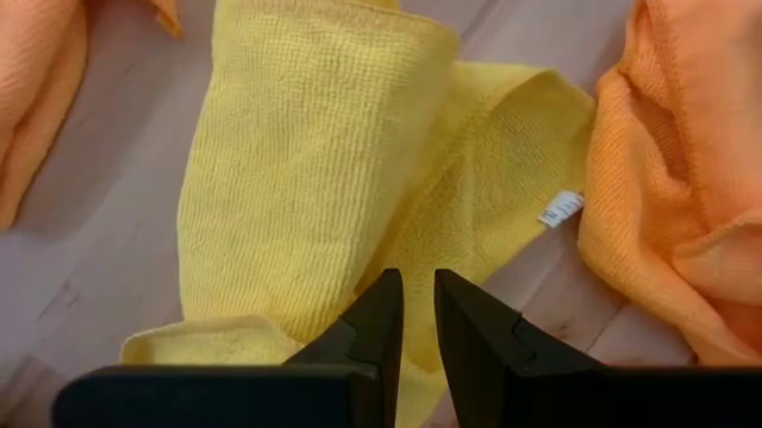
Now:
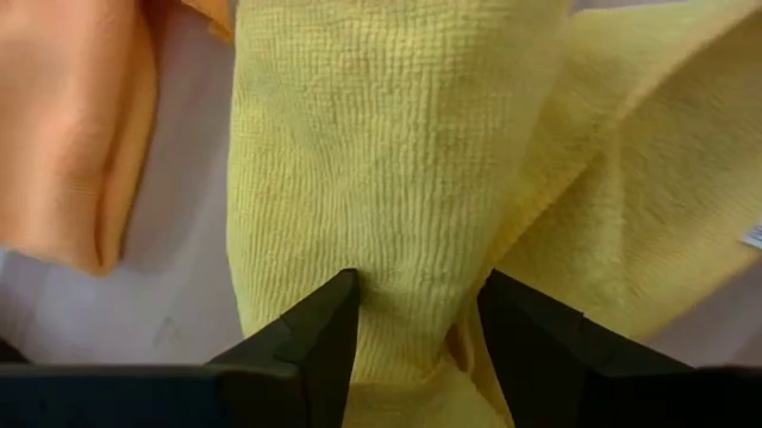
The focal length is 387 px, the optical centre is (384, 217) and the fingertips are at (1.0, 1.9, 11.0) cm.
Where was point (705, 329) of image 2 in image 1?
[514, 274]
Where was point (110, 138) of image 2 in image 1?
[31, 100]
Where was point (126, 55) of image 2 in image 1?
[66, 25]
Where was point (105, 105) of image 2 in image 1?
[36, 65]
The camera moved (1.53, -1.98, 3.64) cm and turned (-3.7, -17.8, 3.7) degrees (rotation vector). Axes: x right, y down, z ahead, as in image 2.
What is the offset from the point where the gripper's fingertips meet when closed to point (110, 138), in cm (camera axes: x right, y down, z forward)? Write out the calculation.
In image 1: (31, 100)
Lens distortion: small
With the camera's turn undone = (31, 100) rotated by (3.7, 17.8, -3.7) degrees = (197, 113)
Shift in x = 197 - 110 = 87 px
Pixels from centre = 197 - 384 = -187 px
Depth = (focal length * move right - pixels from centre * move ahead) / shift = (387 * 1.53 - (-187) * 3.64) / 87 = (592.11 - (-680.68)) / 87 = 1272.79 / 87 = 14.6 cm
Right of the camera: about -10.5 cm
Down from the camera: about -3.0 cm
From the fingertips = (right, down, depth) - fingertips = (-10.5, -3.0, 14.6) - (1.0, 1.9, 11.0) = (-11.5, -4.9, 3.6) cm
Between the fingers? no
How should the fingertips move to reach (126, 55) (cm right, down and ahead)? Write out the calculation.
In image 1: (66, 25)
Lens distortion: small
With the camera's turn undone = (66, 25) rotated by (3.7, 17.8, -3.7) degrees = (215, 45)
Shift in x = 215 - 126 = 89 px
Pixels from centre = 215 - 384 = -169 px
Depth = (focal length * move right - pixels from centre * move ahead) / shift = (387 * 1.53 - (-169) * 3.64) / 89 = (592.11 - (-615.16)) / 89 = 1207.27 / 89 = 13.6 cm
Right of the camera: about -9.2 cm
Down from the camera: about -5.8 cm
From the fingertips = (right, down, depth) - fingertips = (-9.2, -5.8, 13.6) - (1.0, 1.9, 11.0) = (-10.2, -7.7, 2.6) cm
Between the fingers? no
